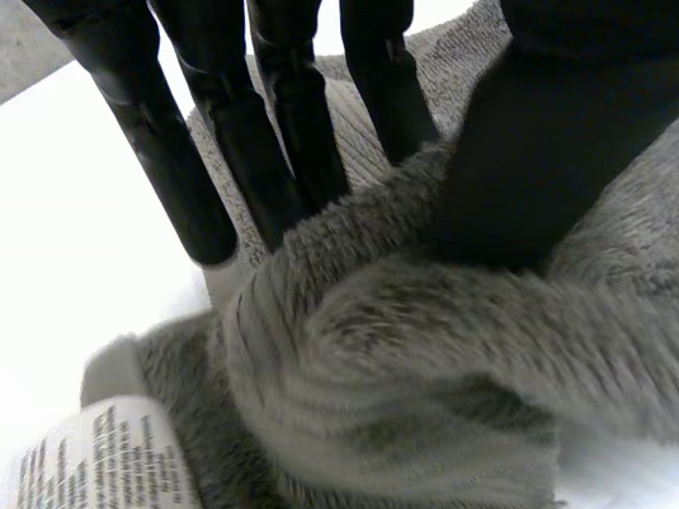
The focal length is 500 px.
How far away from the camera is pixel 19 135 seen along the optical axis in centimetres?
45.9

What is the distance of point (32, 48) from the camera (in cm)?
53.7

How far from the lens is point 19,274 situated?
1.068ft

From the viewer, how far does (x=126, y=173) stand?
0.372 m

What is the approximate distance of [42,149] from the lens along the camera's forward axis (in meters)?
0.428

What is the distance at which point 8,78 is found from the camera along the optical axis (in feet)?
1.739

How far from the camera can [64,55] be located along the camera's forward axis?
1.831ft

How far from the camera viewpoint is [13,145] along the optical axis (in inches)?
17.63
